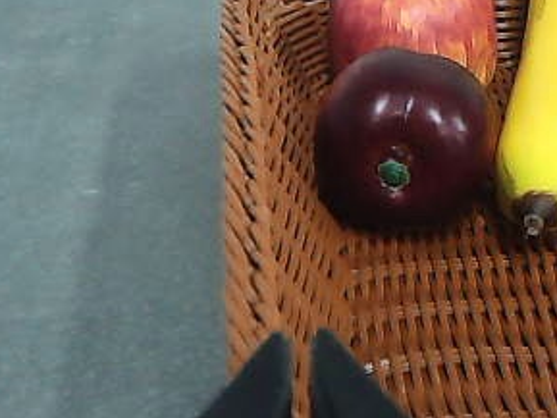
dist pixel (480, 160) to pixel (324, 415)? In inches, please.
Answer:
8.0 inches or so.
i need the depth for pixel (480, 160)
In inches, please.
Answer:
I'd say 11.4 inches.
Where along the depth axis is pixel (253, 31), counting from the camera? In inches, please.
Answer:
Looks like 13.6 inches.
What's the depth of pixel (170, 264) in this frame? In inches, please.
Answer:
The camera is 12.9 inches from pixel (170, 264).
Which is farther out, pixel (320, 266) or pixel (324, 415)?
Answer:
Pixel (320, 266), by depth.
Check whether the distance from the camera to pixel (76, 49) exceeds 50 inches. (yes/no)
Answer:
no
